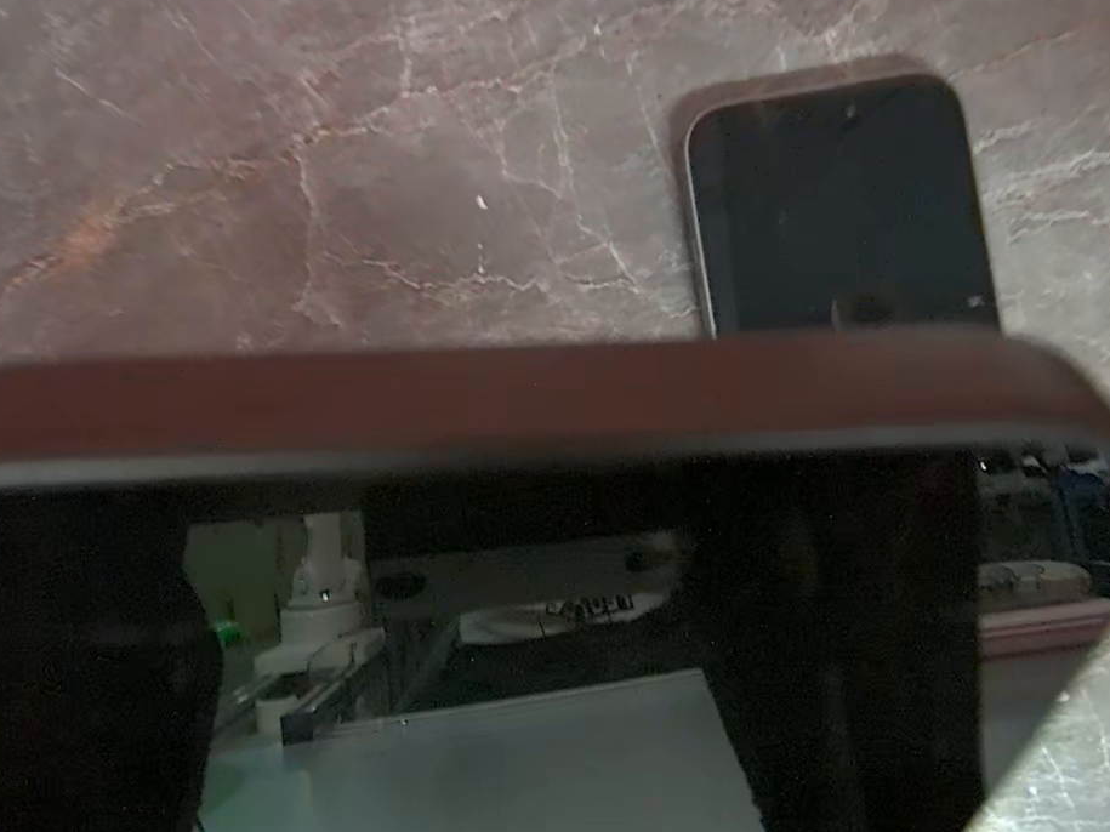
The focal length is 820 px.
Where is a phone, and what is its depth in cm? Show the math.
Position in the image: (835, 211)
Edges: (693, 226), (976, 198)
Size in pixels = sqrt((976 - 693)**2 + (226 - 198)**2) = 284 px
True size ~ 7.1 cm
Distance = focal length * true size / size in pixels = 820 * 7.1 / 284 = 20.5 cm
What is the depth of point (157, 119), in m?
0.22
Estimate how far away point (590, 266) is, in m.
0.22
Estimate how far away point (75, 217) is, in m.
0.22
